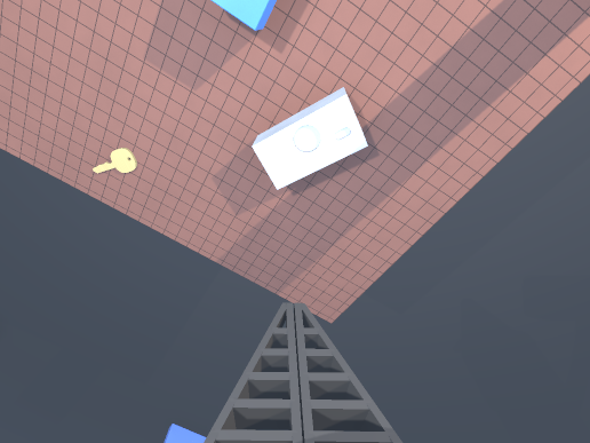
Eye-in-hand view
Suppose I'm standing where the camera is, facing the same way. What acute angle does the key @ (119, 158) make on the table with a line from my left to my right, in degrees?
around 16 deg
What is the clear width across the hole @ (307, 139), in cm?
around 2.5 centimeters
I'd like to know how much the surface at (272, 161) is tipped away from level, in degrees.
around 0 deg
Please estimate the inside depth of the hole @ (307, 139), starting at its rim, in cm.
around 0.3 centimeters
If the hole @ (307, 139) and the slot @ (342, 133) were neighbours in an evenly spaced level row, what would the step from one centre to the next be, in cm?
around 3.2 centimeters
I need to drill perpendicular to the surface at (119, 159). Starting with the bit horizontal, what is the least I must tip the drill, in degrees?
around 90 deg
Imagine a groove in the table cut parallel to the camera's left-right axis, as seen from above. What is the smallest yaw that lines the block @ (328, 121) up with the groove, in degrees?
around 28 deg
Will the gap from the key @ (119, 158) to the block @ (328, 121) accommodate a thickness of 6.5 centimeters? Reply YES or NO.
YES
